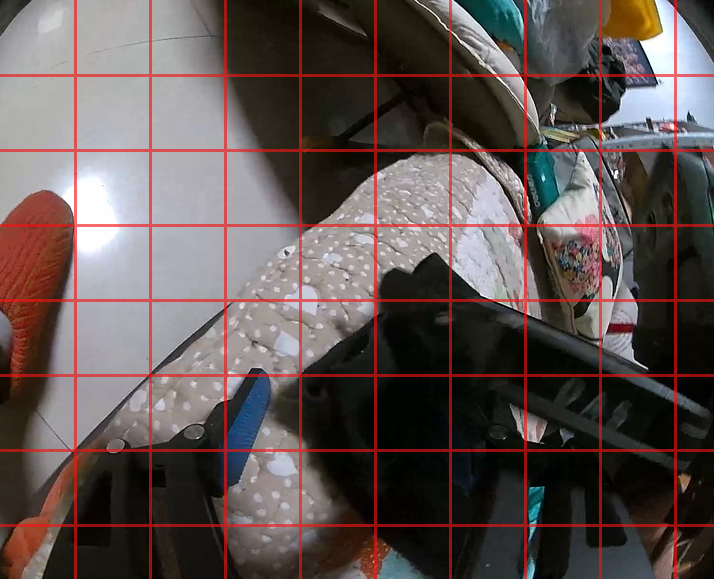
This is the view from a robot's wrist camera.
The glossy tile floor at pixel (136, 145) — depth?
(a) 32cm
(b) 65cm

a

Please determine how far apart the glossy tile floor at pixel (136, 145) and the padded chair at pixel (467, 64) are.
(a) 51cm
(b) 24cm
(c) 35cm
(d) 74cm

a

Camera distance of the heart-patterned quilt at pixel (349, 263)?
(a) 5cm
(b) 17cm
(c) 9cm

b

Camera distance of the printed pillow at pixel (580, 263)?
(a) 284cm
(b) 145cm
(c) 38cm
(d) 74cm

c

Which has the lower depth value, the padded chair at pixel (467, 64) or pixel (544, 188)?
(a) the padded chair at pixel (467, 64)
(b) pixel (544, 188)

a

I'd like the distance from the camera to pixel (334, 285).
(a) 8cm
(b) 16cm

b

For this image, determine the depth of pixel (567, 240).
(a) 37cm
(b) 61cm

a

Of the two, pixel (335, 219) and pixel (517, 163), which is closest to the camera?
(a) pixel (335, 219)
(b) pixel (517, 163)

a

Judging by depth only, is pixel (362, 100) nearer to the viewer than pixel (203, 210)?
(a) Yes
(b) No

b

